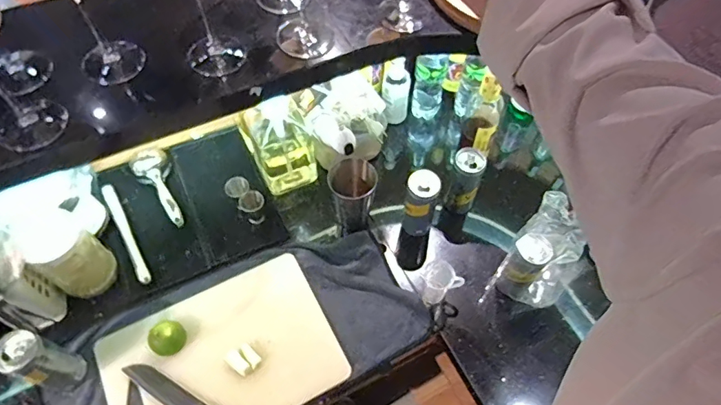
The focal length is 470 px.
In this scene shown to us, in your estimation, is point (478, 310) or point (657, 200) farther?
point (478, 310)

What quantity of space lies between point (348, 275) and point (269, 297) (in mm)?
140

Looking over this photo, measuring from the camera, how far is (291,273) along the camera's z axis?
0.83 m

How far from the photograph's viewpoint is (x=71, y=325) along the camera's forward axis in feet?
2.54

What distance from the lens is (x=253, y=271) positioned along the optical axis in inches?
32.94

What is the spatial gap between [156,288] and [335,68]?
18.74 inches

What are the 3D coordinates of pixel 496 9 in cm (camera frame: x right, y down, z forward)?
(9.5, -13.5, 32.7)

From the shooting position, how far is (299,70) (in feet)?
2.19

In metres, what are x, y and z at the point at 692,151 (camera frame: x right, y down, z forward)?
(0.166, -0.026, 0.227)

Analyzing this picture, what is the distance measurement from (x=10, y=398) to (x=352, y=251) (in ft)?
1.83

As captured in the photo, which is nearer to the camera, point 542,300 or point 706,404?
point 706,404

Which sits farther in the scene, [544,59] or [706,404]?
[544,59]

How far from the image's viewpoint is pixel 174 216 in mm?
859

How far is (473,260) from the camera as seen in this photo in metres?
0.84

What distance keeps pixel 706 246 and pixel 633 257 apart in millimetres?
53

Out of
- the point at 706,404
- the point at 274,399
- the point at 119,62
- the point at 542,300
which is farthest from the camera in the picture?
the point at 542,300

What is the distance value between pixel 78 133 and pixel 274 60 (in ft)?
0.89

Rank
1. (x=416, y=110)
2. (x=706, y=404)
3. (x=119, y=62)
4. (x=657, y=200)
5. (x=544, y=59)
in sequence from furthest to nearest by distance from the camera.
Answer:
(x=416, y=110), (x=119, y=62), (x=544, y=59), (x=657, y=200), (x=706, y=404)

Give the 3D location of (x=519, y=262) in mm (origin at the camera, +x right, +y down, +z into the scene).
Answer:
(244, 92, 709)

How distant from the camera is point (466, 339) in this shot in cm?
77.4

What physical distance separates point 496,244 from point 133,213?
2.648ft

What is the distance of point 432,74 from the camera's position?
0.91 meters

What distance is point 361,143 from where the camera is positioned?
2.966 ft
